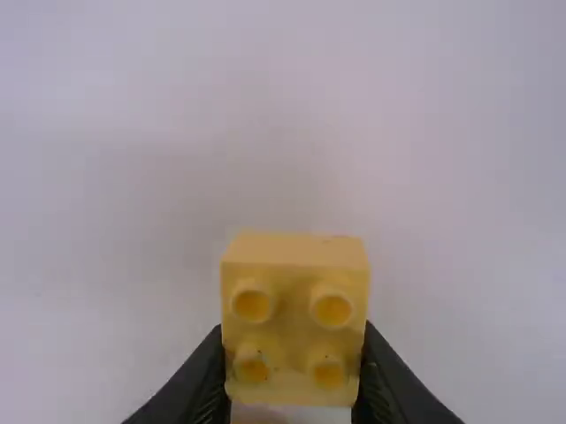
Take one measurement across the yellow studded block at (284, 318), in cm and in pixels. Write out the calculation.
Physical span ≈ 3.2 cm
Edge pixels: (223, 316), (364, 321)
Span in pixels = √((364 - 223)² + (321 - 316)²) = 141 px
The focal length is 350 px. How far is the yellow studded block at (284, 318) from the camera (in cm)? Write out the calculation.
Depth = focal length · physical span / span in pixels = 350 · 3.2 / 141 = 7.9 cm
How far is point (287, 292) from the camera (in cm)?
7.6
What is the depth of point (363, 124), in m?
0.139
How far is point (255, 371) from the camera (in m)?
0.079
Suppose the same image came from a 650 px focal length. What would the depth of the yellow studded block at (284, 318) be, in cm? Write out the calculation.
Depth = focal length · physical span / span in pixels = 650 · 3.2 / 141 = 14.8 cm
